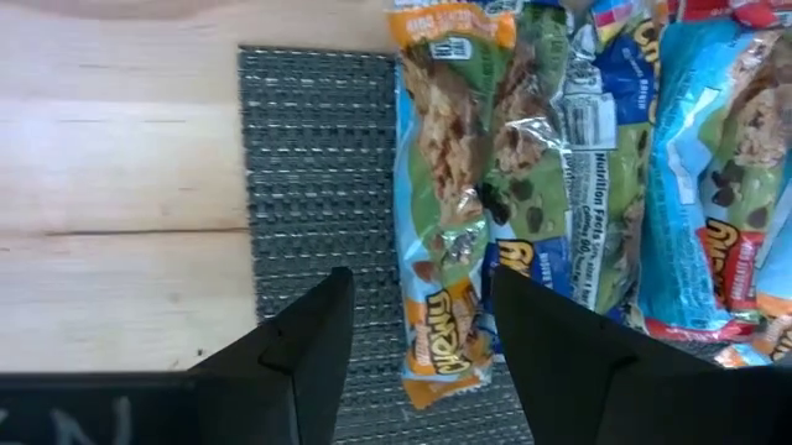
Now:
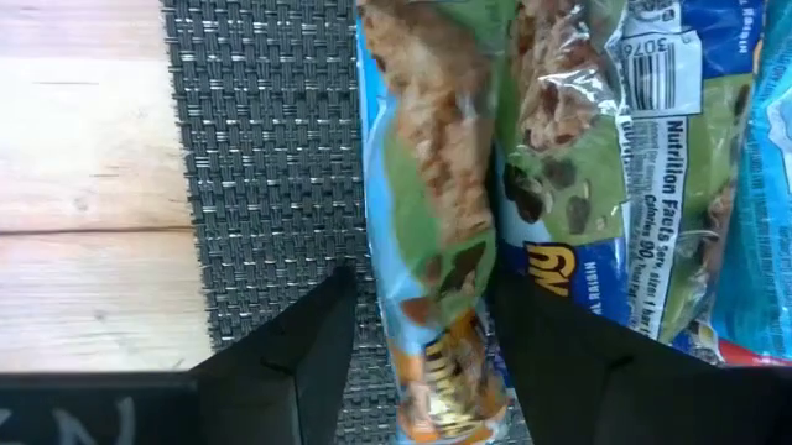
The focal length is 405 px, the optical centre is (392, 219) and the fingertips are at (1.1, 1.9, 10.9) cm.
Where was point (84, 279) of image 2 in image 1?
[163, 269]
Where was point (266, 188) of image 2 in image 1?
[306, 199]
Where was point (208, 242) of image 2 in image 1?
[259, 241]
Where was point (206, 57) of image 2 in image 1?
[267, 103]
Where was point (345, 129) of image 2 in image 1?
[365, 156]
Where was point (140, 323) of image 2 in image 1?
[202, 303]
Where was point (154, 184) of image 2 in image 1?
[222, 196]
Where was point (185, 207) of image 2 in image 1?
[243, 213]
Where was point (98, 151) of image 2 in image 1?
[182, 171]
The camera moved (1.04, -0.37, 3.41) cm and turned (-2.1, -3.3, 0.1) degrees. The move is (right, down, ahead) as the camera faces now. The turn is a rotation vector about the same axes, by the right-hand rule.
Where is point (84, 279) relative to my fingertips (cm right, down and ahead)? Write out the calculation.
Same point in image 1: (163, 269)
Lens distortion: small
Without the rotation = (163, 269) rotated by (2.1, 3.3, -0.1) degrees = (194, 253)
Shift in x = 194 - 84 = 110 px
Pixels from centre = 194 - 392 = -198 px
Depth = (focal length · move right - pixels from centre · move ahead) / shift = (405 · 1.04 - (-198) · 3.41) / 110 = (421.2 - (-675.18)) / 110 = 1096.38 / 110 = 10.0 cm
Right of the camera = (x - centre x) · depth / focal length = (84 - 392) · 10.0 / 405 = -7.6 cm
Down from the camera = (y - centre y) · depth / focal length = (279 - 219) · 10.0 / 405 = 1.5 cm
From the fingertips = (right, down, depth) - fingertips = (-7.6, 1.5, 10.0) - (1.1, 1.9, 10.9) = (-8.7, -0.4, -0.9) cm
Is that point where the fingertips would close? no
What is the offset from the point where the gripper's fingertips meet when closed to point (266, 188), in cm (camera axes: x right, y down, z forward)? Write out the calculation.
Same point in image 1: (306, 199)
Lens distortion: small
Without the rotation = (306, 199) rotated by (2.1, 3.3, -0.1) degrees = (330, 184)
Shift in x = 330 - 266 = 64 px
Pixels from centre = 330 - 392 = -62 px
Depth = (focal length · move right - pixels from centre · move ahead) / shift = (405 · 1.04 - (-62) · 3.41) / 64 = (421.2 - (-211.42)) / 64 = 632.62 / 64 = 9.9 cm
Right of the camera = (x - centre x) · depth / focal length = (266 - 392) · 9.9 / 405 = -3.1 cm
Down from the camera = (y - centre y) · depth / focal length = (188 - 219) · 9.9 / 405 = -0.8 cm
From the fingertips = (right, down, depth) - fingertips = (-3.1, -0.8, 9.9) - (1.1, 1.9, 10.9) = (-4.2, -2.7, -1.0) cm
Is that point where the fingertips would close? no
